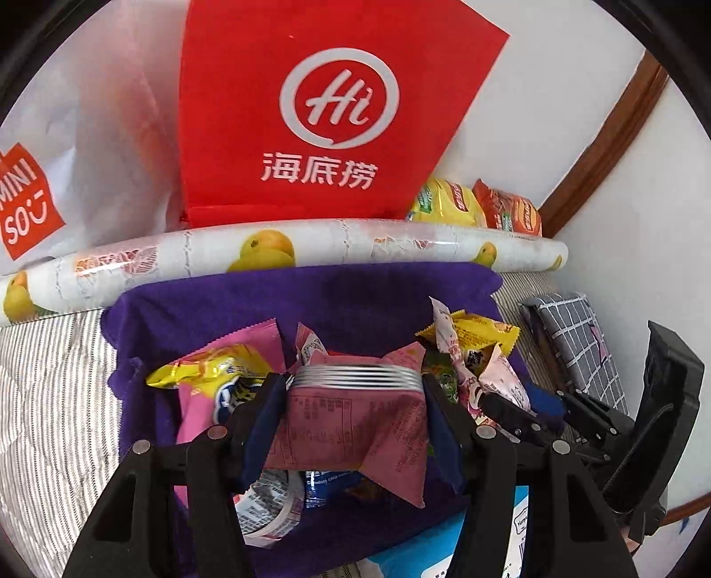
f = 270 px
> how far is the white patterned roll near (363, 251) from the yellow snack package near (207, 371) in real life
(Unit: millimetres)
153mm
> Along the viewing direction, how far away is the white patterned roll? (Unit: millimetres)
223mm
